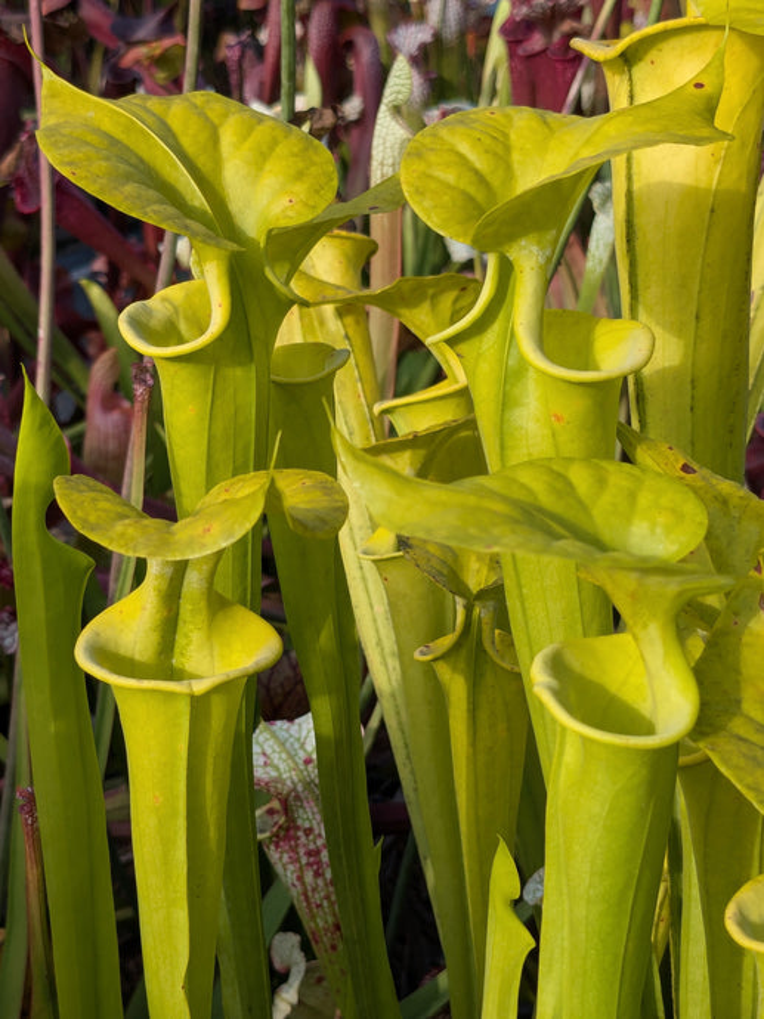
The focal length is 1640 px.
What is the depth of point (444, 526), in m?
0.504
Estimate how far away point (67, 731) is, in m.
0.728
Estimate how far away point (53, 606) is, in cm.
71.7
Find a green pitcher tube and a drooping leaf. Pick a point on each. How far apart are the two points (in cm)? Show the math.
Green pitcher tube: pixel (603, 823), depth ~ 57.4 cm
Drooping leaf: pixel (540, 510), depth ~ 54.7 cm
Difference across the image ~ 11.2 cm
Depth difference = 57.4 - 54.7 = 2.7 cm
Distance = sqrt(difference across the image**2 + depth difference**2) = sqrt(11.2**2 + 2.7**2) = 11.5 cm
